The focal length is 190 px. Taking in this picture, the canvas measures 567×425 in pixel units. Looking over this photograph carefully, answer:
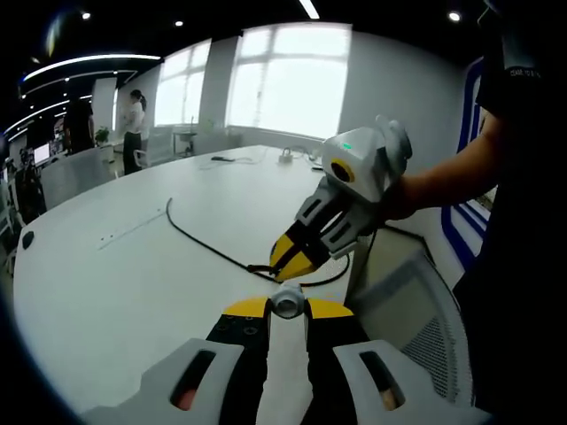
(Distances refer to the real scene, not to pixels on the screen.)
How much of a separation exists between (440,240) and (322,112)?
213.5 cm

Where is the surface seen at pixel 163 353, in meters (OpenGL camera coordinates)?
(-0.186, -0.210, -0.177)

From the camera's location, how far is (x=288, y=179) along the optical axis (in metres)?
1.02

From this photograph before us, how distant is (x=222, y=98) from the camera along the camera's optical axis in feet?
8.25

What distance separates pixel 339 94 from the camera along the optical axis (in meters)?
1.88

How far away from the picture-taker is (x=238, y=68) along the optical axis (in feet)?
7.30

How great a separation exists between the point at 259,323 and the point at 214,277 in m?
0.31

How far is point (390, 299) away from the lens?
0.27 m

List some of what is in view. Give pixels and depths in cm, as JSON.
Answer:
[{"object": "gland", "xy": [287, 303], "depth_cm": 11.5}]

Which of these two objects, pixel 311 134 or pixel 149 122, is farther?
pixel 149 122

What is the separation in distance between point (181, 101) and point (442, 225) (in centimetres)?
485.6

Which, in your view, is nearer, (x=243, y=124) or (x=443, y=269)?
(x=443, y=269)

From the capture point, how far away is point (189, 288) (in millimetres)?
308

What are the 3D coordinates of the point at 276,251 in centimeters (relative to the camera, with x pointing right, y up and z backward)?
(-1.2, -4.3, -21.5)

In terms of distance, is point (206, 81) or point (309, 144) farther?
point (206, 81)

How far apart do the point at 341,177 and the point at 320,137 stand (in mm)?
2289

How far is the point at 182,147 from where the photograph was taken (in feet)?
9.23

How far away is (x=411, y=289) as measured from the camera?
0.787 ft
